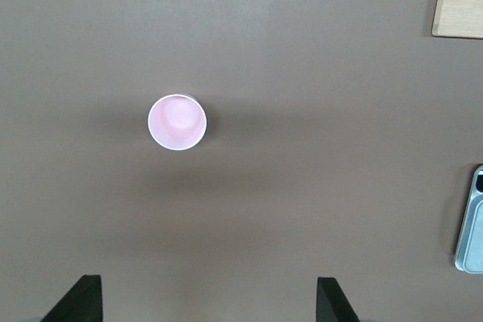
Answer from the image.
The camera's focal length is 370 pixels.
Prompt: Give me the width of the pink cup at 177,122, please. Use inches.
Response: Approx. 3.3 inches

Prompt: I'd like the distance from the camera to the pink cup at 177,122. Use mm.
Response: Approx. 555 millimetres

